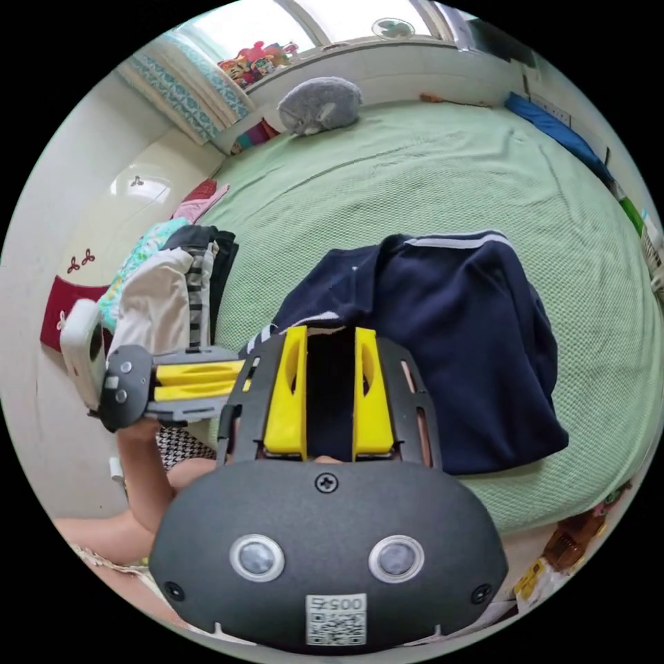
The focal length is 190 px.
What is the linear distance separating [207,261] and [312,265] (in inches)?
7.92

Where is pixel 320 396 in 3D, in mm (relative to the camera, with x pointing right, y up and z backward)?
(-17, -74, -228)

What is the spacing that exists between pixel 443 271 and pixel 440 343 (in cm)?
8.9

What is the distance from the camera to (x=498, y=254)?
0.156 meters

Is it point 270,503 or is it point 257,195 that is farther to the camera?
point 257,195

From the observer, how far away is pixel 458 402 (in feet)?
0.567

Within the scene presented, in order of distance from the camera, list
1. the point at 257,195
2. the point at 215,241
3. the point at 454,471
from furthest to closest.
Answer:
the point at 257,195, the point at 215,241, the point at 454,471

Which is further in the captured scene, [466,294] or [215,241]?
[215,241]

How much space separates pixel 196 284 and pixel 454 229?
440mm

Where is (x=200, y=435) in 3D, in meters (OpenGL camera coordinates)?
(-0.308, -0.229, -0.347)

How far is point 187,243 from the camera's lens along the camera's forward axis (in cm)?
26.8

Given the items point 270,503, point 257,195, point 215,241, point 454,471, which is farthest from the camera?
point 257,195

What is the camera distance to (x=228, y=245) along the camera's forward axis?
39.8 cm

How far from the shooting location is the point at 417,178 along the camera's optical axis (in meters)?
0.286

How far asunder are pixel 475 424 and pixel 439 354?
3.39 inches

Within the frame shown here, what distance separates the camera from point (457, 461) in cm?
15.5

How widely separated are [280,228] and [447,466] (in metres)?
0.497

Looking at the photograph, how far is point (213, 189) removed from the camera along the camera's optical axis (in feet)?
2.422

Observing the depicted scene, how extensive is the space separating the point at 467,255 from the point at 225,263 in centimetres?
46.3

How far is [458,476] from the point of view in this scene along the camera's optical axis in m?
0.154

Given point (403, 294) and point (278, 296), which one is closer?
point (403, 294)

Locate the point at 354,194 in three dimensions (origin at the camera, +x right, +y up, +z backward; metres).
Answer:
(0.040, 0.284, -0.328)

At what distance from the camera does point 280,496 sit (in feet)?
0.135
